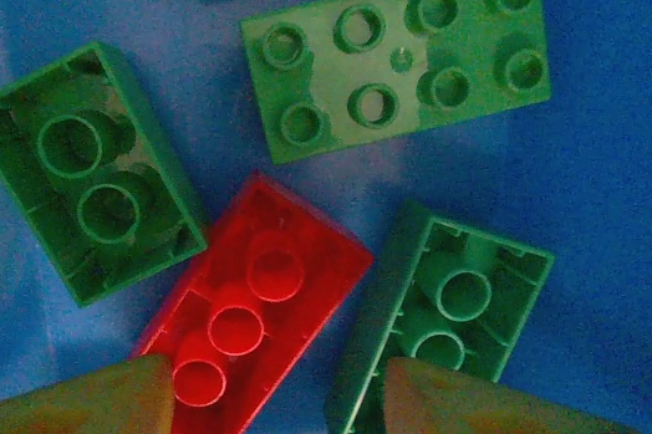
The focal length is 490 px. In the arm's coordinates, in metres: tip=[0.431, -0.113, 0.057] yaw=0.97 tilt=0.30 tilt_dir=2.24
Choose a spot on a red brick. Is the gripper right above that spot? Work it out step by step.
Red brick: pixel (254, 311)
Going straight down, the gripper lands at: (271, 341)
Error right in the image ≈ -0.004 m
Error up in the image ≈ 0.009 m
Image right, in the arm's axes = (cos(yaw), sin(yaw)) = (cos(0.97), sin(0.97)) = (0.565, 0.825)
Image up, in the arm's axes = (-sin(yaw), cos(yaw)) = (-0.825, 0.565)
Move = error right × image right + error up × image up = -0.004 × (0.565, 0.825) + 0.009 × (-0.825, 0.565) = (-0.010, 0.002) m
Target = tip + move = (0.431, -0.113) + (-0.010, 0.002) = (0.421, -0.111) m
Distance to move = √((-0.010)² + 0.002²) = 0.010 m
Lined up (within 0.02 m)? 0.010 < 0.02, so yes
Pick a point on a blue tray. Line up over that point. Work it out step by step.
Blue tray: pixel (606, 230)
Going straight down, the gripper lands at: (271, 341)
Error right in the image ≈ 0.069 m
Error up in the image ≈ 0.027 m
Image right, in the arm's axes = (cos(yaw), sin(yaw)) = (cos(0.97), sin(0.97)) = (0.565, 0.825)
Image up, in the arm's axes = (-sin(yaw), cos(yaw)) = (-0.825, 0.565)
Move = error right × image right + error up × image up = 0.069 × (0.565, 0.825) + 0.027 × (-0.825, 0.565) = (0.017, 0.072) m
Target = tip + move = (0.431, -0.113) + (0.017, 0.072) = (0.448, -0.041) m
Distance to move = √(0.017² + 0.072²) = 0.074 m
Already lined up (within 0.02 m)? 0.074 ≥ 0.02, so no
